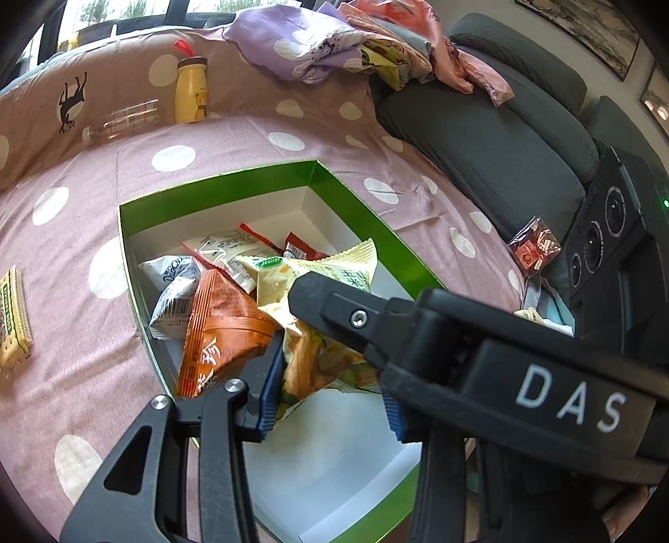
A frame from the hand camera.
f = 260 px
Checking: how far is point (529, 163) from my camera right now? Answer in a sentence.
In this image, the depth of point (529, 163) is roughly 19.9 inches.
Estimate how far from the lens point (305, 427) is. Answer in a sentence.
Along the camera's viewing axis, point (305, 427) is 6.4 inches out.
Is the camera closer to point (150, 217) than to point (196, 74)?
yes
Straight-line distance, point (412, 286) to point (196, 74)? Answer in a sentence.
The 3D distance between point (412, 286) and point (196, 74) comes to 20.2 inches.
